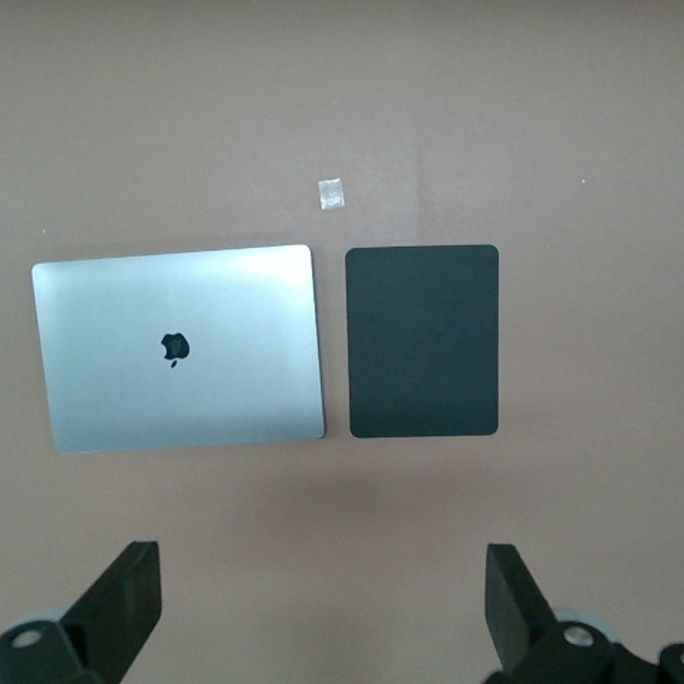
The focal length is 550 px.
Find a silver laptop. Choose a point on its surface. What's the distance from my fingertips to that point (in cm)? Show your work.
Where the fingertips would meet: at (324, 557), depth ≈ 16.4 cm
Silver laptop: at (173, 349), depth ≈ 59.8 cm
Ahead = object depth - fingertip depth = 59.8 - 16.4 = 43.4 cm
Right of the fingertips ≈ -19.2 cm
Down from the fingertips ≈ -6.0 cm
Distance = √(ahead² + right² + down²) = √(43.4² + (-19.2)² + (-6.0)²) = 47.8 cm
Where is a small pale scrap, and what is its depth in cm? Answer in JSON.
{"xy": [331, 188], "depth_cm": 58.2}
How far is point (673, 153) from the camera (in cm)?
56.9
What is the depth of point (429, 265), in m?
0.588
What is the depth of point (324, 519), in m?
0.626
